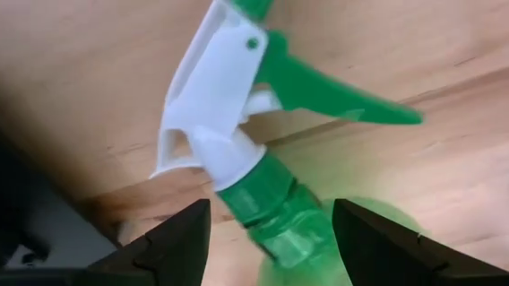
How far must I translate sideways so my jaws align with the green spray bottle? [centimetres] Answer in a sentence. Laterally, the green spray bottle lies away from the gripper tips by 1.3 cm left.
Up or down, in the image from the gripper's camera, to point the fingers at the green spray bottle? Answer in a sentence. Pointing the TCP at the green spray bottle means moving it in the image up.
